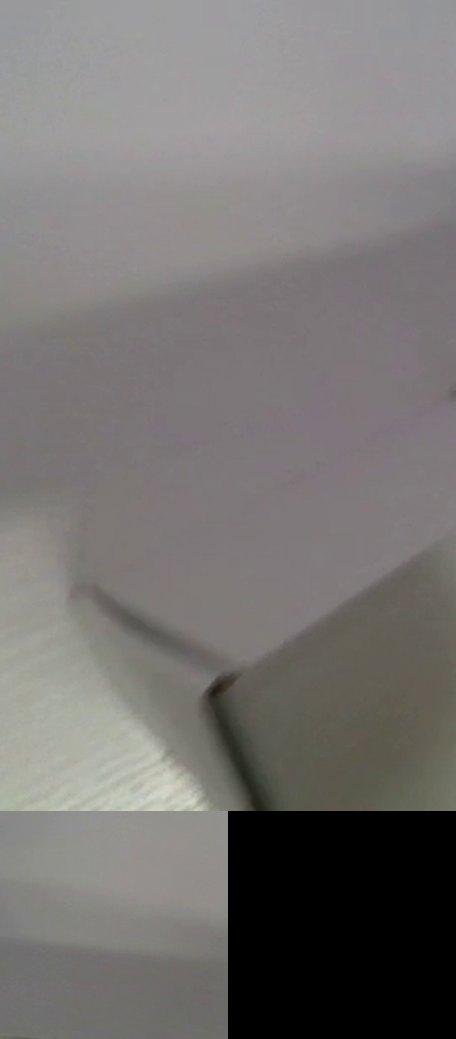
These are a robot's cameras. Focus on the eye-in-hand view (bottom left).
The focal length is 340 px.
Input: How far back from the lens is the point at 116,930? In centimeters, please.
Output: Depth: 22.9cm.
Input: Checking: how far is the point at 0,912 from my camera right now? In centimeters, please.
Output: 27.4cm.
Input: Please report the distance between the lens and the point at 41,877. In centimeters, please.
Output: Depth: 27.6cm.
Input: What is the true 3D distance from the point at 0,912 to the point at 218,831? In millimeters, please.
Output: I get 179mm.
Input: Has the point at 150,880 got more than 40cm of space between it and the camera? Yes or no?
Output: no
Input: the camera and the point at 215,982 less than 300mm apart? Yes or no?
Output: yes
